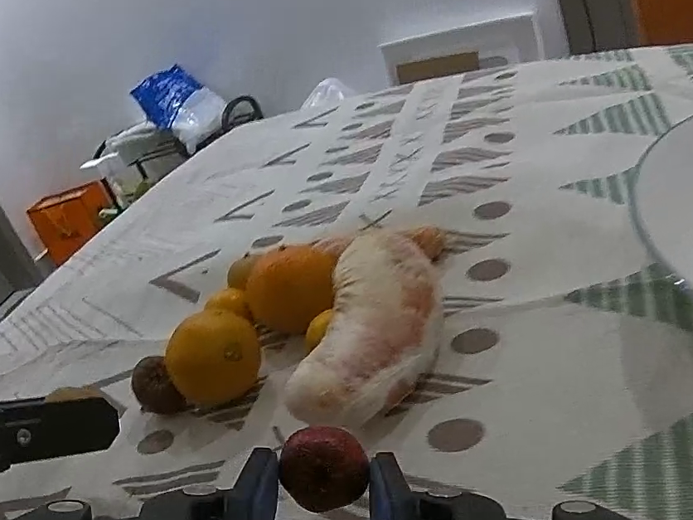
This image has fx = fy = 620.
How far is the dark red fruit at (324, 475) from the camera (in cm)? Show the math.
Physical size ≈ 1.9 cm
Opposite edges: (324, 426), (324, 512)
Size in the image = 512 - 426 = 86 px
Depth = focal length × physical size / size in the image = 620 × 1.9 / 86 = 13.7 cm
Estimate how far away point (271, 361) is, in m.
0.265
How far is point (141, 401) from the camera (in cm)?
25.3
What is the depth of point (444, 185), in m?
0.322
